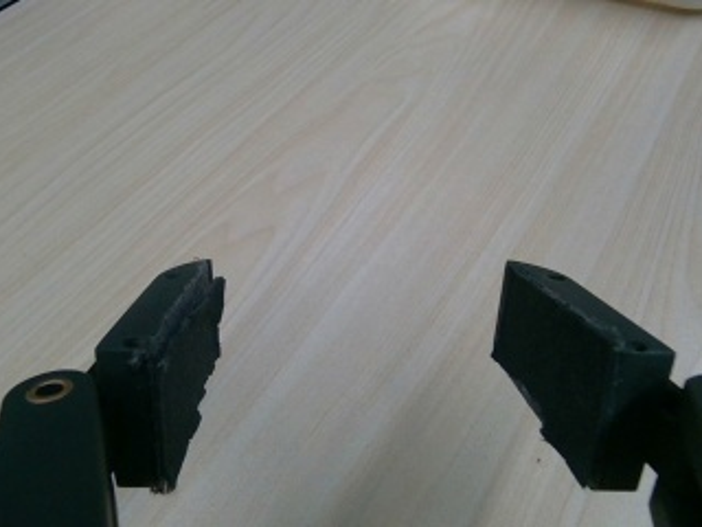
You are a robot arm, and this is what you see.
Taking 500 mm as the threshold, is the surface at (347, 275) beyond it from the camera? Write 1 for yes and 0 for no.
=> 0
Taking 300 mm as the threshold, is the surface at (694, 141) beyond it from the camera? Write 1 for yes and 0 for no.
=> 0
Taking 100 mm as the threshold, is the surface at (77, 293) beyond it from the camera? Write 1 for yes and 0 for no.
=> 1
